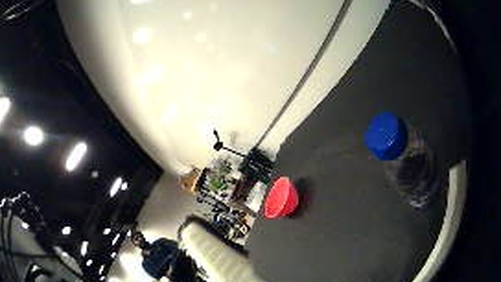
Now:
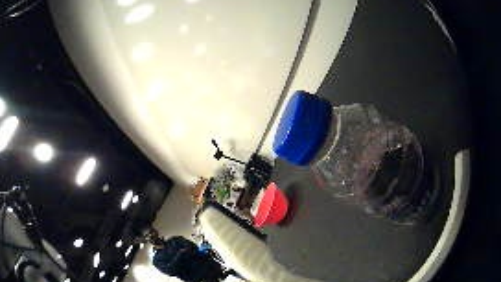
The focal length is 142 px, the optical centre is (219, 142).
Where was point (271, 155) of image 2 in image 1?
[272, 150]
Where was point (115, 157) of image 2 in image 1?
[105, 142]
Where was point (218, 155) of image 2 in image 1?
[218, 146]
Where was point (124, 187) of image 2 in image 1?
[113, 173]
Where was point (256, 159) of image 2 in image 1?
[256, 152]
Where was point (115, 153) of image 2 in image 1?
[105, 139]
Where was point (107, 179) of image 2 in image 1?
[96, 165]
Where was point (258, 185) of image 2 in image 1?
[254, 178]
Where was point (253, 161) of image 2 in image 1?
[253, 154]
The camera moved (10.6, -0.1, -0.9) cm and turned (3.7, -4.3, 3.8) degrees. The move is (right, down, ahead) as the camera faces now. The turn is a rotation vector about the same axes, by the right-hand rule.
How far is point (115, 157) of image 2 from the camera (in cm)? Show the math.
In image 1: (105, 142)
Lens distortion: too large to triangulate
Depth by eye ≈ 328.7 cm
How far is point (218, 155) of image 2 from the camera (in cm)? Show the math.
In image 1: (218, 146)
Lens distortion: small
With the camera's turn undone = (218, 146) rotated by (-3.7, 4.3, -3.8) degrees = (229, 155)
Shift in x = 229 − 218 = 11 px
Pixels from centre = 229 − 219 = 10 px
Depth = (focal length × move right − pixels from centre × move ahead) / shift = (142 × 10.6 − 10 × (-0.9)) / 11 = (1505.2 − (-9)) / 11 = 1514.2 / 11 = 137.7 cm
